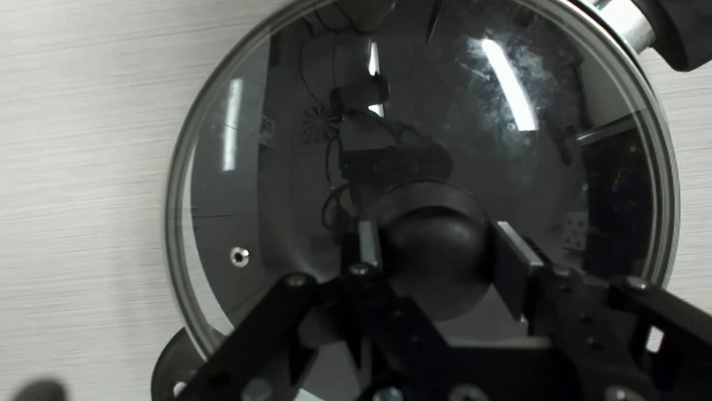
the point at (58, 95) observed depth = 12.3 inches.
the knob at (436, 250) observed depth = 6.1 inches.
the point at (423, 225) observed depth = 6.1 inches.
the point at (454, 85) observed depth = 7.9 inches.
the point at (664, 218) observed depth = 8.0 inches.
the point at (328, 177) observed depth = 8.2 inches.
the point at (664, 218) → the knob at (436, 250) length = 5.2 inches.
